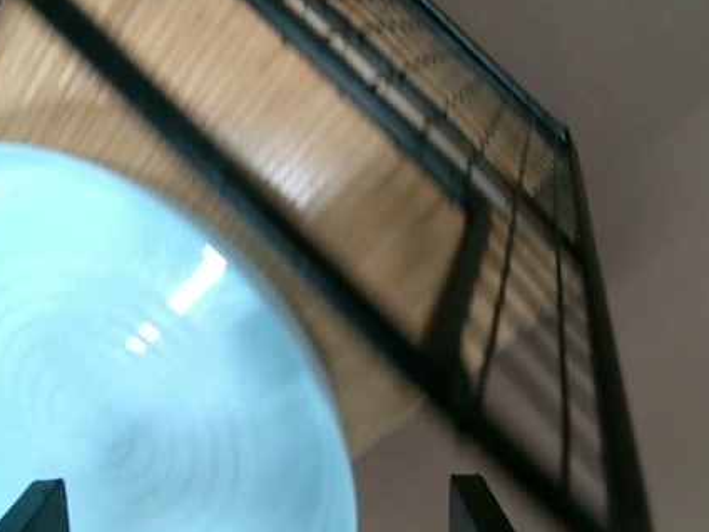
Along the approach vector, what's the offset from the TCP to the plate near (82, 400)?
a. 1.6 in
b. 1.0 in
a.
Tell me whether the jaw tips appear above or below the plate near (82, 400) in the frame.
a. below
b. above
a.
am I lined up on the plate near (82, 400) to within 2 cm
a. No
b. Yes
a.
